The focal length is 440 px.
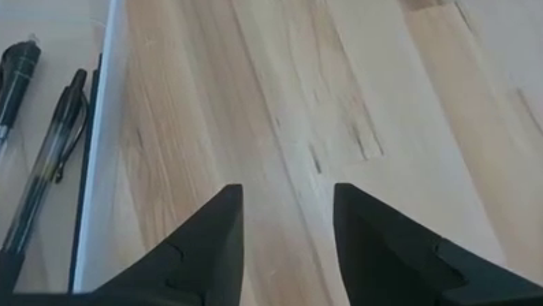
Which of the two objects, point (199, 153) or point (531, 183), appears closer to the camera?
point (199, 153)

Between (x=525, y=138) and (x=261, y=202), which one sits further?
(x=525, y=138)

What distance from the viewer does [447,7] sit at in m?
0.273

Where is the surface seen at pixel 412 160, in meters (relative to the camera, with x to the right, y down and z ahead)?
(0.075, 0.004, 0.244)

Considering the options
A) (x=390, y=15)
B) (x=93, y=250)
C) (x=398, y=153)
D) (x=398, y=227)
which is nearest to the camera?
(x=398, y=227)

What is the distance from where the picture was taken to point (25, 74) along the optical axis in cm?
20.3

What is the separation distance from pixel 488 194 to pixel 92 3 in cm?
23.9

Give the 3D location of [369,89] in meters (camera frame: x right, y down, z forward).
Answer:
(0.054, -0.036, 0.249)

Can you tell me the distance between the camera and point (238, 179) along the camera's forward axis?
223 mm

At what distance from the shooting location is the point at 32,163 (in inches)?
8.05

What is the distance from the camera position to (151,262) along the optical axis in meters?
0.067

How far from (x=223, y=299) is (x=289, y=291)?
150mm

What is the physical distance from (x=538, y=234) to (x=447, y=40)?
119 millimetres

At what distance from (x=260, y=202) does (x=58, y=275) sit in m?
0.098

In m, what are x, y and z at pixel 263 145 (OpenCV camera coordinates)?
(-0.005, -0.004, 0.230)

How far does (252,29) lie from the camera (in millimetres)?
245

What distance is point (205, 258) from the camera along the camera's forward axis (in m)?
0.068

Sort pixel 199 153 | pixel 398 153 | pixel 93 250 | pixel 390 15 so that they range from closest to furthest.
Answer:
pixel 93 250
pixel 199 153
pixel 398 153
pixel 390 15

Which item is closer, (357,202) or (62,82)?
(357,202)

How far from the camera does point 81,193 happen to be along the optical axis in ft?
0.656

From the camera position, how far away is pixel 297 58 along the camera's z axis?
0.806 feet

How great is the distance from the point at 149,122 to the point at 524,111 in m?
0.214

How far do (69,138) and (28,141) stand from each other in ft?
0.067
